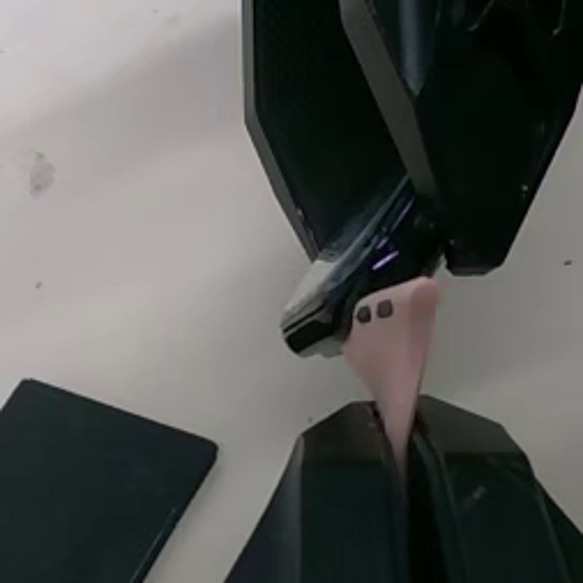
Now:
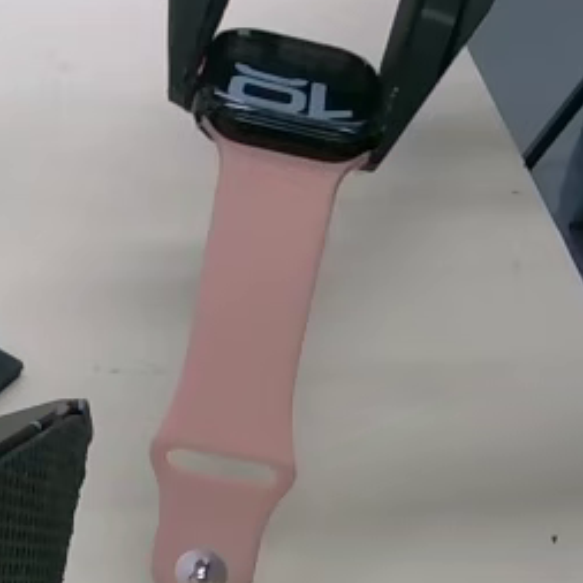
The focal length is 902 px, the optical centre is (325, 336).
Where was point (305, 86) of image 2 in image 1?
moved
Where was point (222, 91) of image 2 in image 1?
moved
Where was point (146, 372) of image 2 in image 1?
hidden
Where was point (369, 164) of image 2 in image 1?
moved
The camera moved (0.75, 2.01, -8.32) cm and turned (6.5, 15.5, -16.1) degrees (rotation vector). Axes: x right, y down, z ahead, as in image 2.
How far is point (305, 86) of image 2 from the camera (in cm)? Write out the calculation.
Same point in image 1: it moved, so can't triangulate
Depth by eye ≈ 17.7 cm
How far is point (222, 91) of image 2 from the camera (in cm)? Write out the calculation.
Same point in image 1: it moved, so can't triangulate
Depth by eye ≈ 17.2 cm
